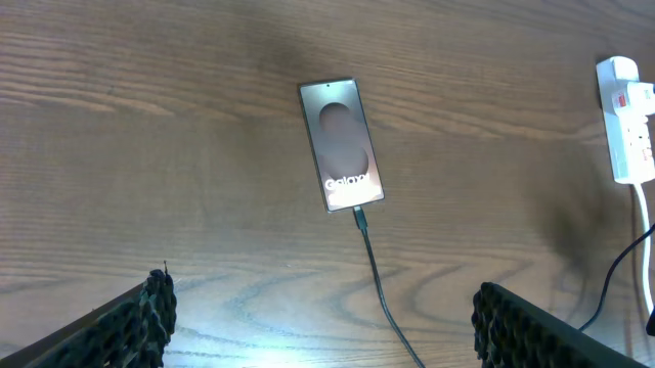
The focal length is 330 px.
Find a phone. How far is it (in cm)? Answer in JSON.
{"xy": [338, 128], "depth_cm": 42.1}
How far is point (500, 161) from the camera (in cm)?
48.1
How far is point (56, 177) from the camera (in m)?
0.347
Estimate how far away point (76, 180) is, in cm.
35.1
